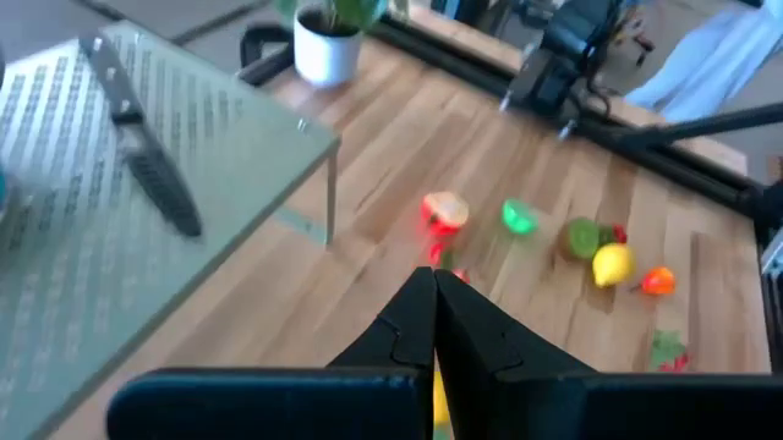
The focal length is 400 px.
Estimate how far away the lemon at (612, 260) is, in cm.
44.8
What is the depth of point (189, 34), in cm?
210.3
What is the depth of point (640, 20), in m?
3.12
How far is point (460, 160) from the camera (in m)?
0.55
